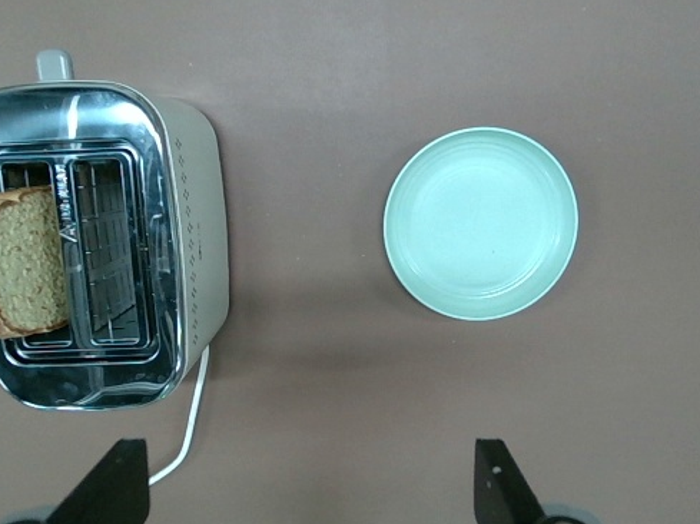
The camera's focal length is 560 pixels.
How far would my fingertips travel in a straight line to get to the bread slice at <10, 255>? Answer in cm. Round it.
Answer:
32 cm.
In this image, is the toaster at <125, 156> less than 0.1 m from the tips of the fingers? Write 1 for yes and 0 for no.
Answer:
0
